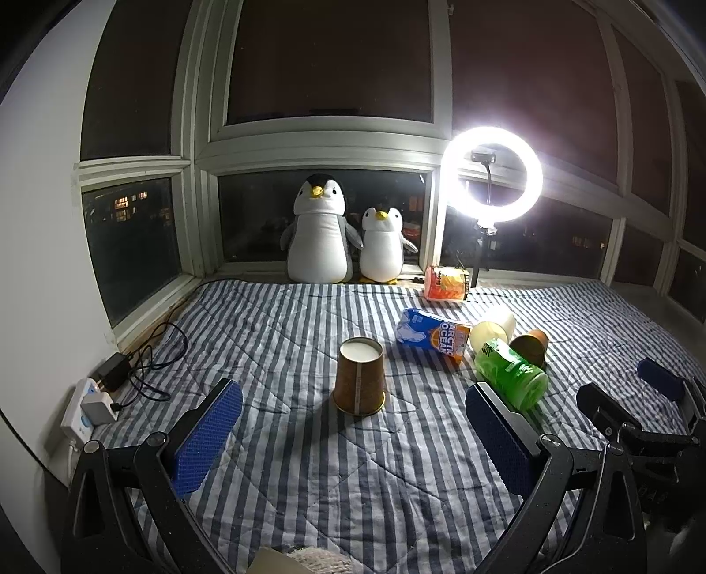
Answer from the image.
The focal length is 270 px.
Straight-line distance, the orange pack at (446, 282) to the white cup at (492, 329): twenty centimetres.
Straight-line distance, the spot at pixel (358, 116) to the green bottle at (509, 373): seventy centimetres.
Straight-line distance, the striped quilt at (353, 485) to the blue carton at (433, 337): twenty-eight centimetres.
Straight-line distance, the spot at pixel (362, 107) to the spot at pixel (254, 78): thirty-four centimetres.
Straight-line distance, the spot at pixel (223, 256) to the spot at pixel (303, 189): thirty-nine centimetres.
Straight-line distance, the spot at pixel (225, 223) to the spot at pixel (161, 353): fifty-two centimetres.
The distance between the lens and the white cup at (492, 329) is forty-three centimetres.
